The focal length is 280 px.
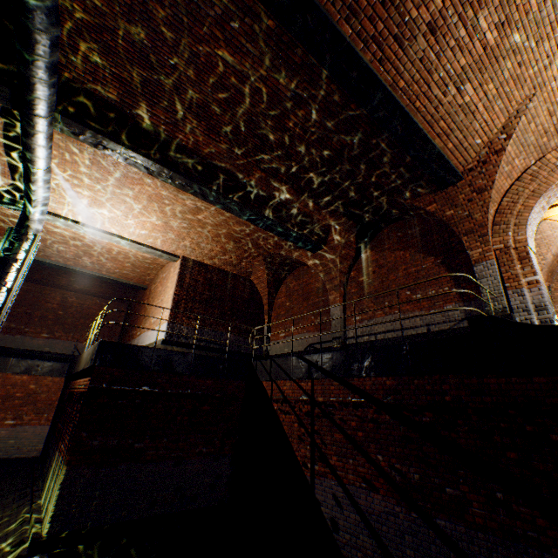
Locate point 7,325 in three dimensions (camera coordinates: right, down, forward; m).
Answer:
(-15.11, 2.60, 15.52)

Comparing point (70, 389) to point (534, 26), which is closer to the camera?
point (534, 26)

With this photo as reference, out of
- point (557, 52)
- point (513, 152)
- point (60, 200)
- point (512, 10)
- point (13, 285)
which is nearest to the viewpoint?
point (512, 10)

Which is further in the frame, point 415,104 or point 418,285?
point 418,285

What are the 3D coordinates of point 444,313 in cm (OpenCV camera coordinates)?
(465, 97, 785)

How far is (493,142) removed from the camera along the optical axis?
6664mm

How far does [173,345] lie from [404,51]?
1107 centimetres

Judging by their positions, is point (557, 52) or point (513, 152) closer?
point (557, 52)

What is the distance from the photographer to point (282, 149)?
7383 millimetres

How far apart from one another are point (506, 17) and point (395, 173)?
340 centimetres

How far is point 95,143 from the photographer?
6.91m

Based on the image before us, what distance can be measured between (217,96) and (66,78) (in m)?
3.09

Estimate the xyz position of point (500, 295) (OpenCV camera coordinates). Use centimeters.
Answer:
(538, 39, 679)

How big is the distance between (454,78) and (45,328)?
21598 mm

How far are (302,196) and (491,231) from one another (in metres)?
5.30

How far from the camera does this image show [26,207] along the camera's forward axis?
918 cm

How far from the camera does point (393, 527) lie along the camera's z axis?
532cm

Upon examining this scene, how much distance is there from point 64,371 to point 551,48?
21.0 m

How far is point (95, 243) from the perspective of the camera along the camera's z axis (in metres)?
12.5

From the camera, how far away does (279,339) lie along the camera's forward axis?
523 inches

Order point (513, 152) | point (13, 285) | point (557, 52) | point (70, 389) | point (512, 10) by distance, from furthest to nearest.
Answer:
point (70, 389), point (13, 285), point (513, 152), point (557, 52), point (512, 10)

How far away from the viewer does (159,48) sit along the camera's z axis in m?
5.37

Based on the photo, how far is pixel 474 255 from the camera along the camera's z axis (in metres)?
7.45
